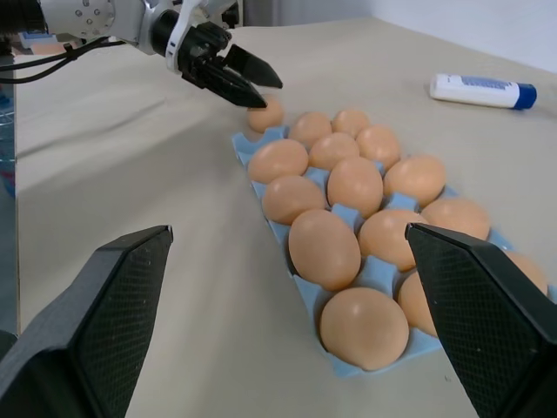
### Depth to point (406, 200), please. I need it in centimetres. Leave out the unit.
25.4

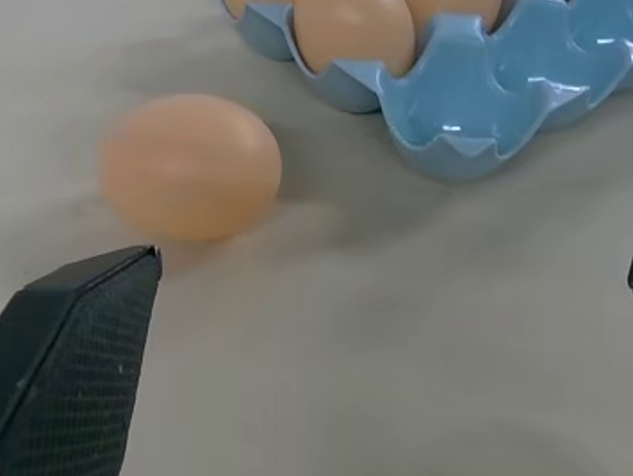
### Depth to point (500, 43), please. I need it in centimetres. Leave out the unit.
23.9

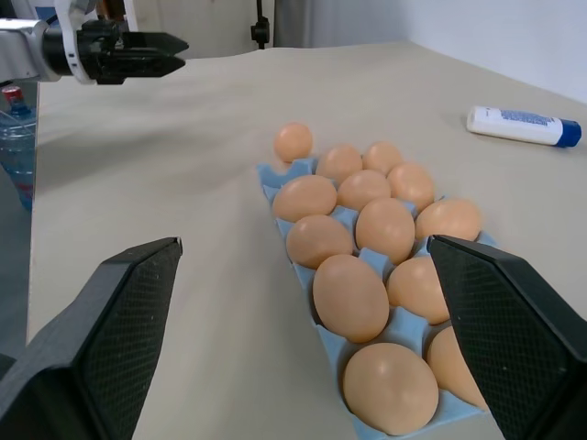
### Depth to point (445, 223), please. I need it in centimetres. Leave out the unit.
26.5

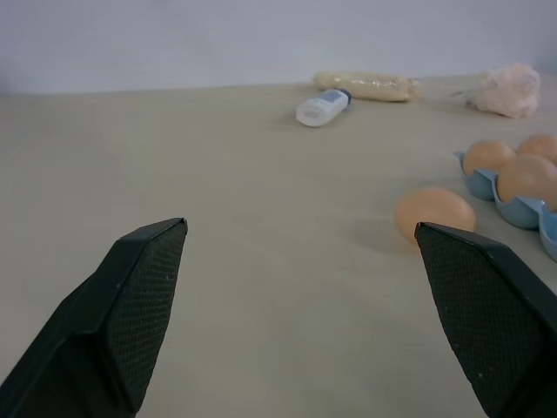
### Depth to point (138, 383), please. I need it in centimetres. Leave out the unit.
6.9

